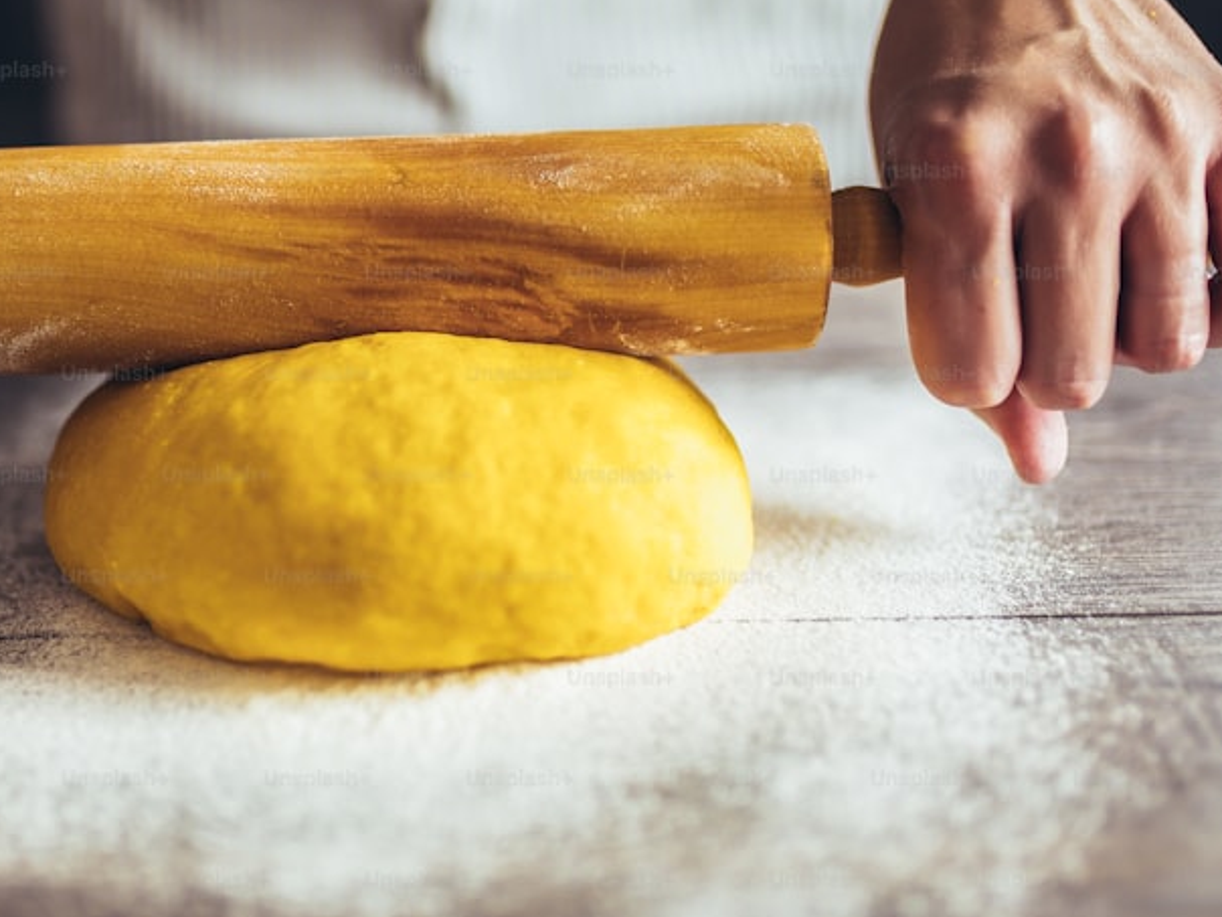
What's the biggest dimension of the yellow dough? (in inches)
7 inches
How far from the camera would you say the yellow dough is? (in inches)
20 inches
